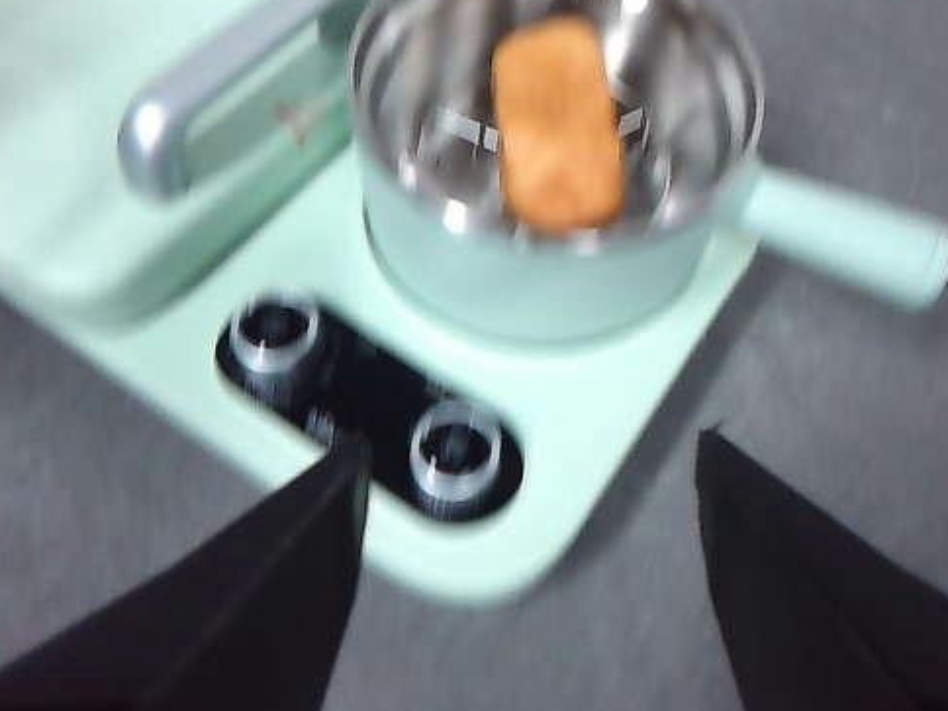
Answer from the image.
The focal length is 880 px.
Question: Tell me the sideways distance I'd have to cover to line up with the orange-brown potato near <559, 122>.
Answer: right by 0.010 meters

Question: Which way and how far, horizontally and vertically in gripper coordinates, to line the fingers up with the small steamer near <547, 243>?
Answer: right by 0.005 meters and down by 0.031 meters

